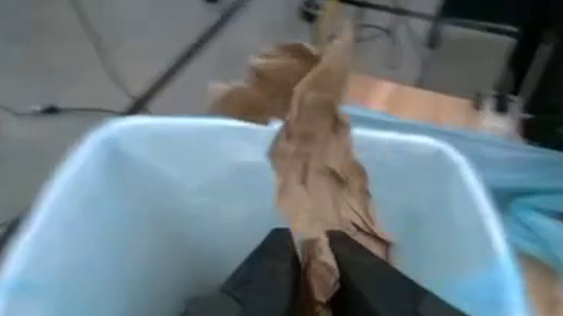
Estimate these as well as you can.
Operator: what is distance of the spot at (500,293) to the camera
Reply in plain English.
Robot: From the viewpoint of this photo, the spot at (500,293) is 7.9 in away.
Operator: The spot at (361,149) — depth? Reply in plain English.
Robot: Looking through the camera, the spot at (361,149) is about 11.0 in away.
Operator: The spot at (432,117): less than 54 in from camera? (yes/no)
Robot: Yes.
